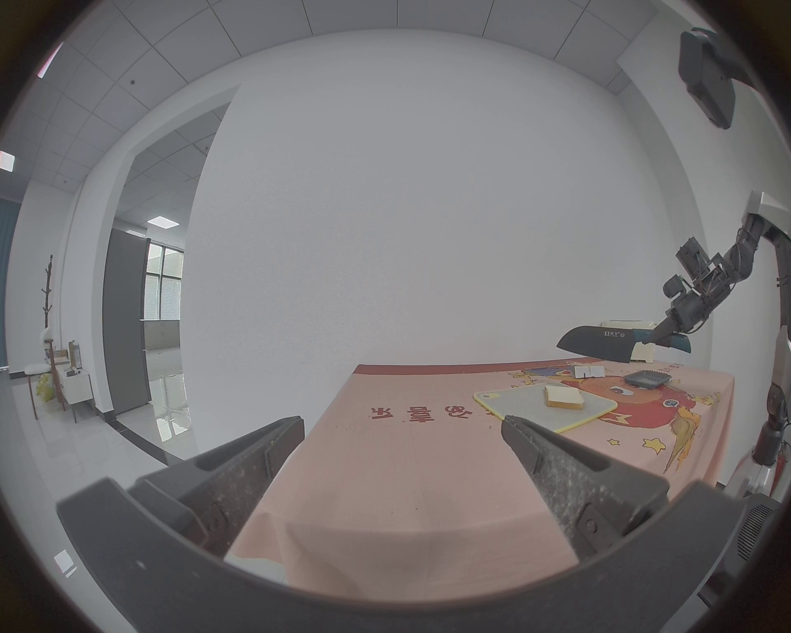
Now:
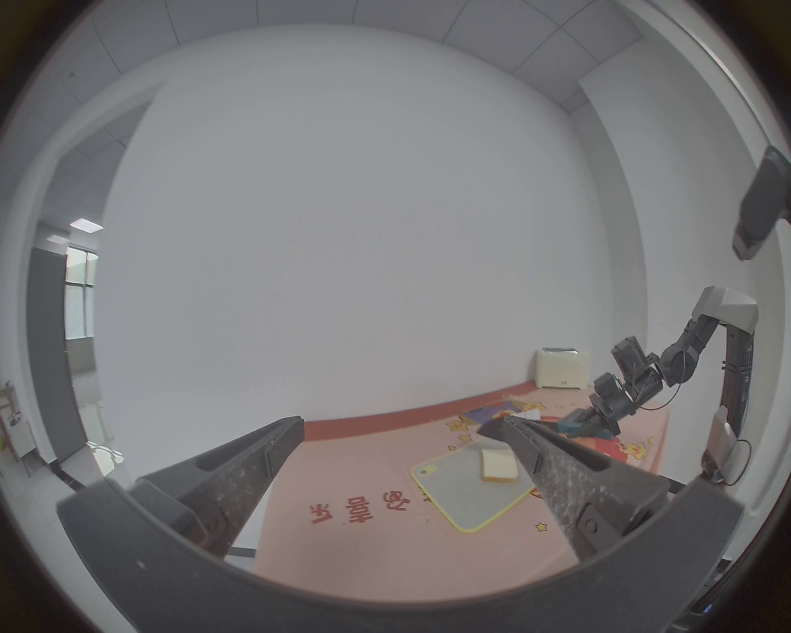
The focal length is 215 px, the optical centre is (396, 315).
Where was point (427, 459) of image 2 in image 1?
[490, 391]
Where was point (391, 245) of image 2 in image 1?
[460, 232]
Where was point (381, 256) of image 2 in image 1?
[453, 240]
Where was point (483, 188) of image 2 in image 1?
[537, 188]
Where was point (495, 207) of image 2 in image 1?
[550, 204]
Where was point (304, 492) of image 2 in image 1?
[373, 399]
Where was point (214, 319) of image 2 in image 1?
[317, 281]
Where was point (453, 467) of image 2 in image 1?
[516, 397]
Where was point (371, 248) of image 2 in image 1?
[445, 234]
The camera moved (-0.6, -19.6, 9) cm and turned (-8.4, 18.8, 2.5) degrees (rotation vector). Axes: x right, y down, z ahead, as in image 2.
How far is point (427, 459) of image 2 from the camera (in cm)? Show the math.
Match in image 1: (490, 391)
Lens distortion: too large to triangulate
Estimated depth ≈ 36.9 cm
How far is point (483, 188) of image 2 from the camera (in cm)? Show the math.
Match in image 1: (537, 188)
Lens distortion: too large to triangulate
Estimated depth ≈ 70.4 cm
